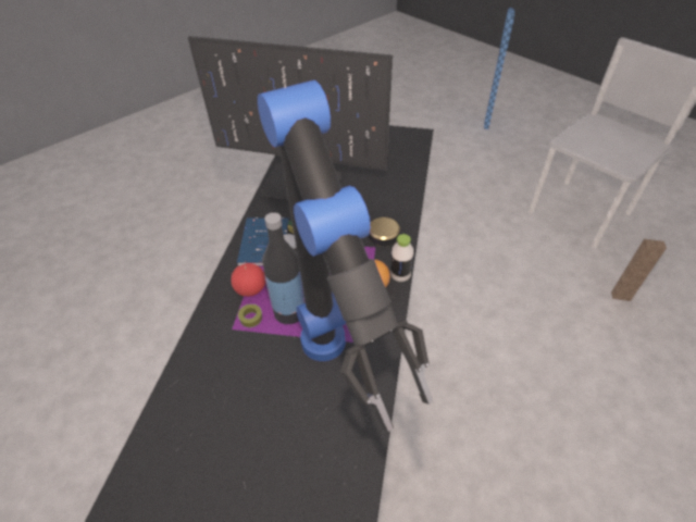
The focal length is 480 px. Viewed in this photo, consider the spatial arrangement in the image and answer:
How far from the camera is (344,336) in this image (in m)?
1.05

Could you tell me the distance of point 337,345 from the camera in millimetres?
1032

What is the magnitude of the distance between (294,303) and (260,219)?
376mm

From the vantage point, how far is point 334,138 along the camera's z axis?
130.9 centimetres

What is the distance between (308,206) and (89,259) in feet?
7.54

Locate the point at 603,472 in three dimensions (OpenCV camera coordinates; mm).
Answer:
(930, 771, 1736)

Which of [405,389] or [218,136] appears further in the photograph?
[405,389]

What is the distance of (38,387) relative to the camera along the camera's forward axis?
201.0cm

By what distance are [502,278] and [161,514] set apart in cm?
191.8

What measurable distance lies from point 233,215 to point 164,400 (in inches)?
72.53

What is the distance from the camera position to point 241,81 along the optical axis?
49.25 inches

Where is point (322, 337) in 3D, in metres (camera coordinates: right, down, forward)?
(-0.054, 0.163, 1.011)

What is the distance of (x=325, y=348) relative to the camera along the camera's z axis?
40.43 inches

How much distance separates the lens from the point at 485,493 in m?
1.70

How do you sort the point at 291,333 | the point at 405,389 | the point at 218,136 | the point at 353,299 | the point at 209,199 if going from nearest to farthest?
the point at 353,299
the point at 291,333
the point at 218,136
the point at 405,389
the point at 209,199

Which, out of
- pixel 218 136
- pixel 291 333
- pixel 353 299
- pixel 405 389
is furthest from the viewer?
pixel 405 389

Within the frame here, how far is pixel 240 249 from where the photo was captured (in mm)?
1265

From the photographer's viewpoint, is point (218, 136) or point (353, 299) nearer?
point (353, 299)

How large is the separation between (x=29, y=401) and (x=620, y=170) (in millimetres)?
2772

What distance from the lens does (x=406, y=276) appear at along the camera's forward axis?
1.19 meters

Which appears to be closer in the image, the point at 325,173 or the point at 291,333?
the point at 325,173

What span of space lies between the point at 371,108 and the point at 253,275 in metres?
0.52

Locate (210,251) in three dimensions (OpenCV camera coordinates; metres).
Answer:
(-0.733, -0.049, 2.535)
